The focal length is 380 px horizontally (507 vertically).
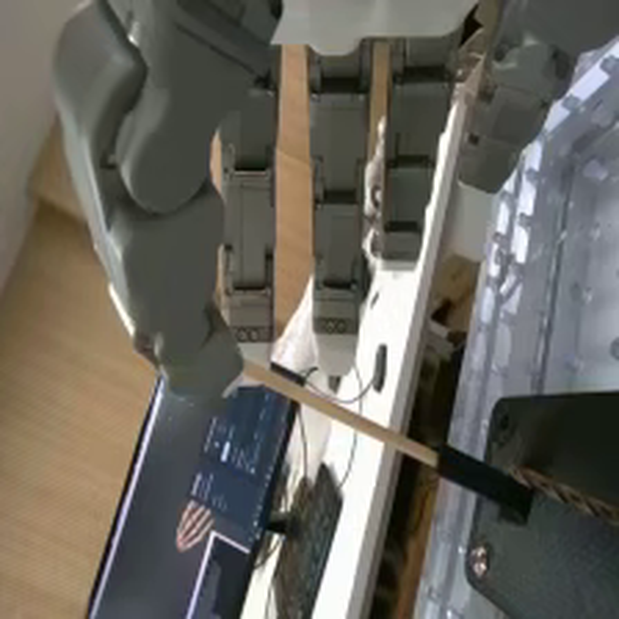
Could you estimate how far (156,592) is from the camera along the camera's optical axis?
0.83m

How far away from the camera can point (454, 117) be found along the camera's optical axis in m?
0.64

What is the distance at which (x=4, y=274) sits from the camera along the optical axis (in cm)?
238.7

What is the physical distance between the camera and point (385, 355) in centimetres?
63.3

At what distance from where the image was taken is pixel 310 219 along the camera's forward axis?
8.405ft

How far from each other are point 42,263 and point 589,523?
2998 mm

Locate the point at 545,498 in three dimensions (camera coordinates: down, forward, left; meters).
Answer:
(0.058, 0.150, -0.093)

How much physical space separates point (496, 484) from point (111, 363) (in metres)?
2.69

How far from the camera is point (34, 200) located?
2.46 m

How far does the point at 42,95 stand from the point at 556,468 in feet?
9.43

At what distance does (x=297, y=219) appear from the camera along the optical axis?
2548 millimetres

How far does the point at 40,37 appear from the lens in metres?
2.06

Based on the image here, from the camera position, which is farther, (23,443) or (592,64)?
(23,443)

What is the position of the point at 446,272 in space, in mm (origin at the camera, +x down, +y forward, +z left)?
(-161, 2272, -797)

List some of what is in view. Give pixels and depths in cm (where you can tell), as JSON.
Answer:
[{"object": "chopstick", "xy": [346, 413]}, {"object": "flat black plate", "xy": [567, 415], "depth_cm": 15.0}]

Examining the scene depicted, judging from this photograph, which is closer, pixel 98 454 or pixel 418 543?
pixel 418 543

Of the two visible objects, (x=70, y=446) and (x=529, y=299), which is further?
(x=70, y=446)

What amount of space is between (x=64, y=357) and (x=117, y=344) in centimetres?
31.8
